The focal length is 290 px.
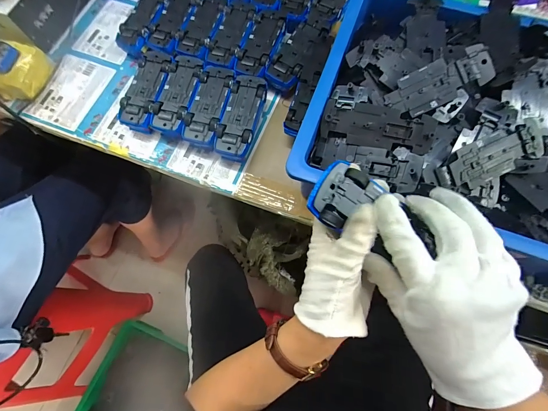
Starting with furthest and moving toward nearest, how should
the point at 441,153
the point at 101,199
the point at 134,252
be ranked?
1. the point at 134,252
2. the point at 101,199
3. the point at 441,153

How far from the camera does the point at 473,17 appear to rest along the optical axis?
1.226 feet

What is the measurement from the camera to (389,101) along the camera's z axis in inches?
13.24

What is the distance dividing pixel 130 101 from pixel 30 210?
35.8 cm

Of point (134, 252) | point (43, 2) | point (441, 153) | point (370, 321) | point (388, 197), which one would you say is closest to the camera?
point (388, 197)

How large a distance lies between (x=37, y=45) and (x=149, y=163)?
0.31 metres

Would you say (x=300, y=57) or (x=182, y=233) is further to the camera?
(x=182, y=233)

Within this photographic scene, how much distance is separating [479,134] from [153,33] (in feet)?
1.66

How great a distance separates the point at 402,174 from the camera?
0.31m

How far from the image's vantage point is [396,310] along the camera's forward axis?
0.23 metres

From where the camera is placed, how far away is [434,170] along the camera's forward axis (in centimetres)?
31.7

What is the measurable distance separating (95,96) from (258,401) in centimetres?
52.4

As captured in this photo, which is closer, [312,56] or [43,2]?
[312,56]

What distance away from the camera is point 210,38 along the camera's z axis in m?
0.47

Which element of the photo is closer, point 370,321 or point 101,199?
point 370,321

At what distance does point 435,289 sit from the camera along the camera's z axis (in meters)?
0.19

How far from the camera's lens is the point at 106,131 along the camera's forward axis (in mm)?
468

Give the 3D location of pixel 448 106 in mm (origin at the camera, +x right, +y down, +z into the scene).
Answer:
(200, -114, 329)

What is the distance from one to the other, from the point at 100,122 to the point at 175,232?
70.6 cm

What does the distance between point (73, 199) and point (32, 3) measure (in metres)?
0.36

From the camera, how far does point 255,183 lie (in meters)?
0.43

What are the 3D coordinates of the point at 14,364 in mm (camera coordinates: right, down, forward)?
(-588, 359, 650)

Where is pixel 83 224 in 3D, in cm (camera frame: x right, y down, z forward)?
(-43.5, 4.4, 65.7)
